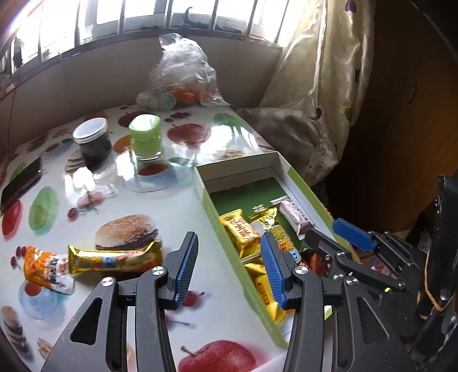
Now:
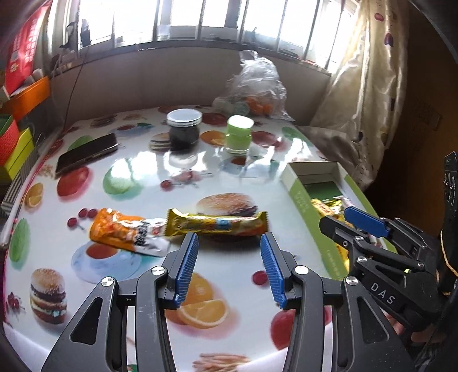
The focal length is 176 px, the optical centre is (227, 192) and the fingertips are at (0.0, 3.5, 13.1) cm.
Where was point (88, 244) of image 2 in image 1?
[24, 282]
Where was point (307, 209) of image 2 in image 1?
[219, 229]
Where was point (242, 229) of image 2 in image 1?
[129, 266]
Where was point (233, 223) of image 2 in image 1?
[119, 260]
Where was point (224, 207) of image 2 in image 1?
[121, 236]
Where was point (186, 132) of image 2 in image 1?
[93, 147]
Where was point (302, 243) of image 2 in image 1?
[217, 276]
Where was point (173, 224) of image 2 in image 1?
[71, 262]
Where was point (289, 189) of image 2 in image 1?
[202, 200]
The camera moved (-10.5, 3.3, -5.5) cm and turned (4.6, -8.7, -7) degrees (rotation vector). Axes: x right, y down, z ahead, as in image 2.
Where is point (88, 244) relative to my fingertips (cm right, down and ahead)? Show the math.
In image 1: (24, 282)
Lens distortion: too large to triangulate
Depth ≈ 17.7 cm
Right of the camera ≈ -19.1 cm
Down from the camera ≈ 7.1 cm
From the fingertips = (right, down, depth) − fingertips = (-19.1, 7.1, 17.7) − (0.0, 3.5, 13.1) = (-19.1, 3.6, 4.6) cm
Between the fingers? no
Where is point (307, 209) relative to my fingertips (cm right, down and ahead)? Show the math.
In image 1: (219, 229)
Lens distortion: too large to triangulate
Depth ≈ 24.6 cm
Right of the camera ≈ 12.1 cm
Down from the camera ≈ 2.6 cm
From the fingertips = (right, down, depth) − fingertips = (12.1, 2.6, 24.6) − (0.0, 3.5, 13.1) = (12.1, -0.9, 11.5) cm
Between the fingers? no
